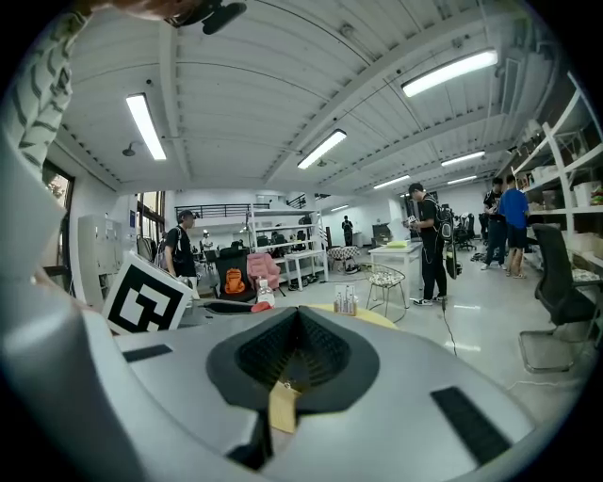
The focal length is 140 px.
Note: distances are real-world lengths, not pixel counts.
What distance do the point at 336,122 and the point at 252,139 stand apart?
1.436m

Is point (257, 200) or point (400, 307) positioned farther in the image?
point (257, 200)

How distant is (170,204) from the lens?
5856mm

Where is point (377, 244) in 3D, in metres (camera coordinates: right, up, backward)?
(2.809, -0.206, -4.858)

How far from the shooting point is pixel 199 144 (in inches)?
73.39

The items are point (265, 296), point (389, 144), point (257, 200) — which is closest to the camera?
point (265, 296)

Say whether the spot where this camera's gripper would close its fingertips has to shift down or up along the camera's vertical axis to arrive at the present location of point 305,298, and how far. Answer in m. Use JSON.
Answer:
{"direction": "down", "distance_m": 1.017}

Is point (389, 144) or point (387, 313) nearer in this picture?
point (387, 313)

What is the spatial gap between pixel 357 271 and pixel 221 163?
4.119m

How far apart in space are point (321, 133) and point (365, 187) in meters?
3.299

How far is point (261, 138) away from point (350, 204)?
4.081m

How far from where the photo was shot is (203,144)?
191.1cm

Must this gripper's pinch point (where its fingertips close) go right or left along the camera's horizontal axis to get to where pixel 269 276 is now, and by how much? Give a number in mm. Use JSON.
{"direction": "left", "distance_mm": 586}

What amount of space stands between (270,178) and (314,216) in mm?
1647

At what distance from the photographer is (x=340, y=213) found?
552.3 cm

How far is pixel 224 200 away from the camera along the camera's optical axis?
5.810 m

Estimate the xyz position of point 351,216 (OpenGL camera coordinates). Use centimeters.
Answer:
(195.0, 82.5, -521.5)

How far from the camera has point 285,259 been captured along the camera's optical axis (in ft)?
10.530

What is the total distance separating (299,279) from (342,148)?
2906 millimetres

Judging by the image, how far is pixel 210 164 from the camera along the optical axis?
2.532 m

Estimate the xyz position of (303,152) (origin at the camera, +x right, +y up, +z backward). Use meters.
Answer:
(0.067, 1.749, -2.622)

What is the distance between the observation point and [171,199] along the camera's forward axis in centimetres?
592.0

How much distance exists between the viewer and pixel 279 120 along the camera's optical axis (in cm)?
176.7

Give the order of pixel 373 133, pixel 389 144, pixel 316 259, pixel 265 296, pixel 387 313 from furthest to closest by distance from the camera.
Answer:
pixel 316 259 → pixel 389 144 → pixel 373 133 → pixel 387 313 → pixel 265 296

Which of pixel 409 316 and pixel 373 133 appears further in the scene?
pixel 373 133

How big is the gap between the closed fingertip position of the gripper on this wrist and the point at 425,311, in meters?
2.210

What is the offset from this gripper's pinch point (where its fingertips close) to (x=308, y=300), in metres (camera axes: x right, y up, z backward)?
(0.144, -1.010, -2.217)
